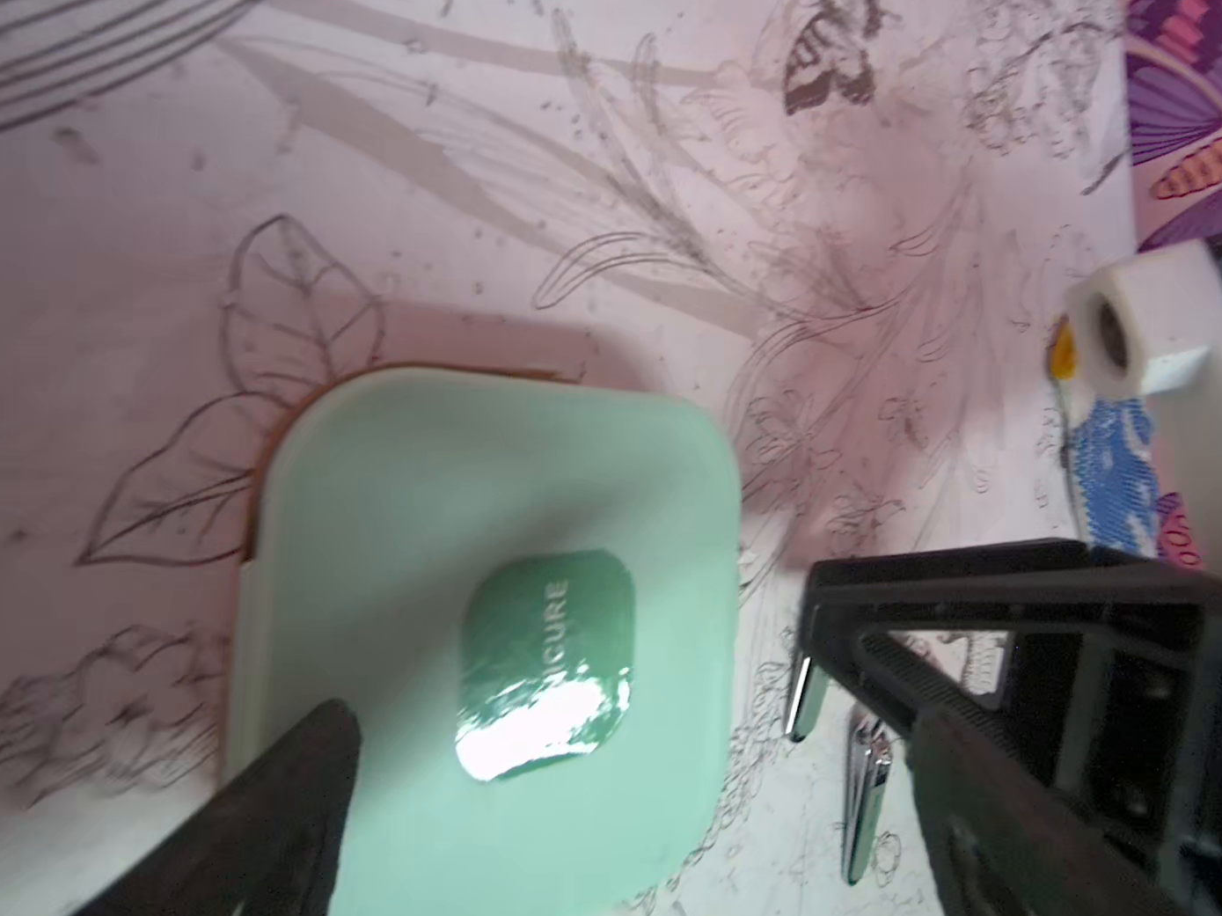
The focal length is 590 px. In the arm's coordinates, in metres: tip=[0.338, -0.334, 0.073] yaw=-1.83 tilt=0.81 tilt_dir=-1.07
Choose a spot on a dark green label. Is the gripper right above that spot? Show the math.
Dark green label: pixel (545, 663)
Going straight down, the gripper lands at: (544, 678)
Offset right in the picture ≈ 0.000 m
Offset up in the picture ≈ 0.003 m
Picture right, in the arm's axes = (cos(yaw), sin(yaw)) = (cos(-1.83), sin(-1.83)) = (-0.256, -0.967)
Picture up, in the arm's axes = (-sin(yaw), cos(yaw)) = (0.967, -0.256)
Move = offset right × picture right + offset up × picture up = 0.000 × (-0.256, -0.967) + 0.003 × (0.967, -0.256) = (0.003, -0.001) m
Target = tip + move = (0.338, -0.334) + (0.003, -0.001) = (0.341, -0.335) m
Distance to move = √(0.003² + (-0.001)²) = 0.003 m
Lined up (within 0.02 m)? 0.003 < 0.02, so yes
